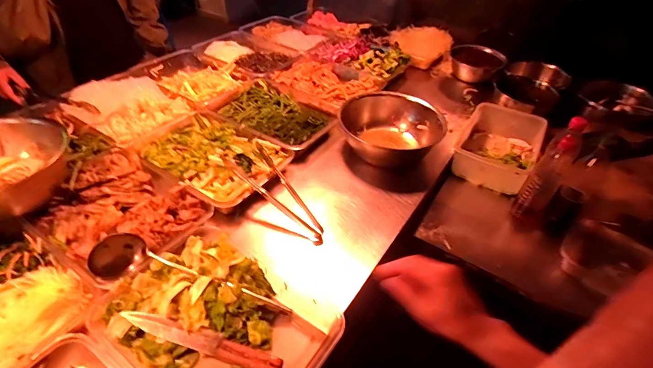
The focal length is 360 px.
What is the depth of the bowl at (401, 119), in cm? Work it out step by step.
Endpoints: (339, 125), (447, 125)
True size ≈ 30.6 cm
Apparent size = 447 - 339 = 108 px
Depth = focal length * true size / apparent size = 360 * 30.6 / 108 = 102.0 cm
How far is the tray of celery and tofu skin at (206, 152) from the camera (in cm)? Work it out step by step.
Endpoints: (139, 150), (292, 157)
True size ≈ 39.0 cm
Apparent size = sqrt((292 - 139)^2 + (157 - 150)^2) = 153 px
Depth = focal length * true size / apparent size = 360 * 39.0 / 153 = 91.8 cm
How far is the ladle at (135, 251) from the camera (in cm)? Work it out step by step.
Endpoints: (88, 269), (288, 308)
True size ≈ 36.0 cm
Apparent size = sqrt((288 - 88)^2 + (308 - 269)^2) = 204 px
Depth = focal length * true size / apparent size = 360 * 36.0 / 204 = 63.5 cm
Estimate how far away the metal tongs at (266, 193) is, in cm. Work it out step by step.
Endpoints: (222, 157), (321, 242)
True size ≈ 30.0 cm
Apparent size = sqrt((321 - 222)^2 + (242 - 157)^2) = 130 px
Depth = focal length * true size / apparent size = 360 * 30.0 / 130 = 83.1 cm
